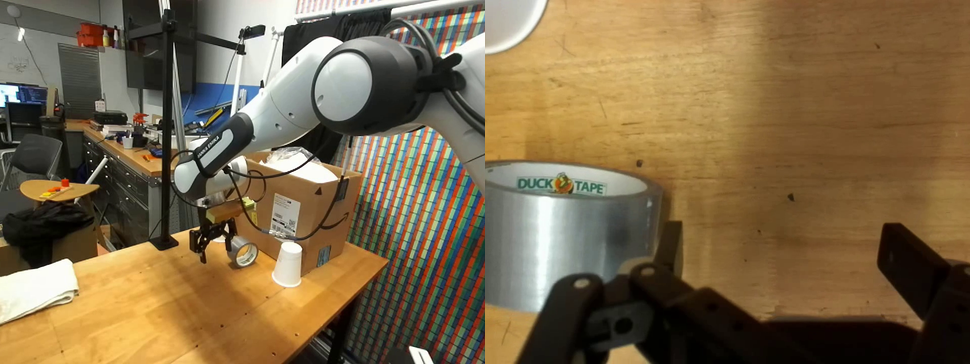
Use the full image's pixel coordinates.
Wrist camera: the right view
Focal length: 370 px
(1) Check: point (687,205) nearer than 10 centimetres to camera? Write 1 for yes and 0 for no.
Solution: 0
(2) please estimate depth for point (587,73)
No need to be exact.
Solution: That's 22 centimetres.
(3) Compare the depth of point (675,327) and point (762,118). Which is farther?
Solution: That would be point (762,118).
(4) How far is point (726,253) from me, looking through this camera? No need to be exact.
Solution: Close to 23 centimetres.
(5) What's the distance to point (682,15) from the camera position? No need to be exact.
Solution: 21 centimetres.
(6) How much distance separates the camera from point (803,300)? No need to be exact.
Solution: It's about 23 centimetres away.
